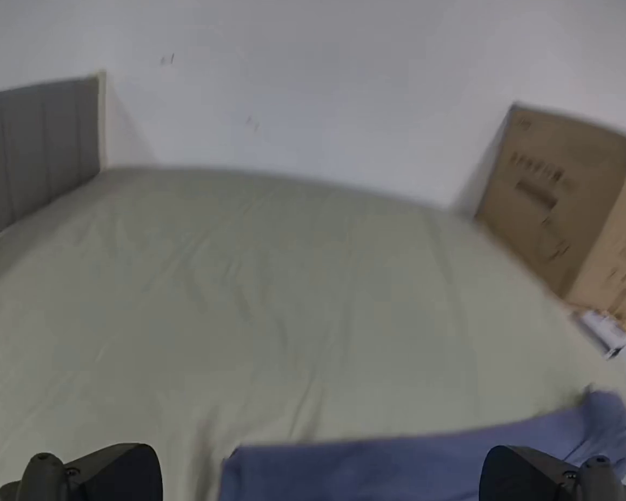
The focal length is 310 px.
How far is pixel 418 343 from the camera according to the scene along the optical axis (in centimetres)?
40.9

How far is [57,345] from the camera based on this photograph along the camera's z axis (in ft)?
0.949

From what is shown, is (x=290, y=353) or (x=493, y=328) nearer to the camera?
(x=290, y=353)

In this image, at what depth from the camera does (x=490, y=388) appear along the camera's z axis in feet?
1.138

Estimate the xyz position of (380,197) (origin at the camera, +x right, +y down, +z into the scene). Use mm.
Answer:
(231, -188, 1049)

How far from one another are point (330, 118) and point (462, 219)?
0.597 metres

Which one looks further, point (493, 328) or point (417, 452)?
point (493, 328)

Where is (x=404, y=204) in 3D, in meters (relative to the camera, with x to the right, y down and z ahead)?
(0.318, -0.170, 1.051)

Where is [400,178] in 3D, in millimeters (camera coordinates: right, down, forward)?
(322, -278, 1109)

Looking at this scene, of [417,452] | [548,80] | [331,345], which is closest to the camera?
[417,452]

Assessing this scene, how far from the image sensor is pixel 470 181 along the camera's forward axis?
1.112m

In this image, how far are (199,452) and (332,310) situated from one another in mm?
275

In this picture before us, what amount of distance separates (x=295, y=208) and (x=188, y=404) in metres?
0.596

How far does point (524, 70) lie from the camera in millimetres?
877

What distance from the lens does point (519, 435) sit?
0.277m

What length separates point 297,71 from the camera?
93.5cm

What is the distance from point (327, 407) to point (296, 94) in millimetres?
977

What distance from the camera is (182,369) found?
305mm

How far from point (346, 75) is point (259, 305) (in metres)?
0.866

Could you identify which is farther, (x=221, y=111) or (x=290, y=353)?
(x=221, y=111)

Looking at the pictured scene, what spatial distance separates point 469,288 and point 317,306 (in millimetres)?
350

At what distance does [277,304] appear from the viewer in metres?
0.436

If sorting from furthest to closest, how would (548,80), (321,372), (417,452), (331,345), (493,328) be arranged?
(548,80), (493,328), (331,345), (321,372), (417,452)
